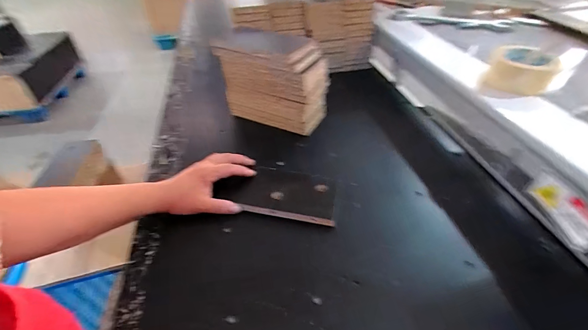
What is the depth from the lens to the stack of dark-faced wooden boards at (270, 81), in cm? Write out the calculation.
Edges: (224, 82), (329, 82)
Physical span across the view ≈ 22.3 cm
Apparent span = 329 − 224 = 105 px
Focal length ≈ 290 px
Depth = focal length × physical span / apparent span = 290 × 22.3 / 105 = 61.6 cm
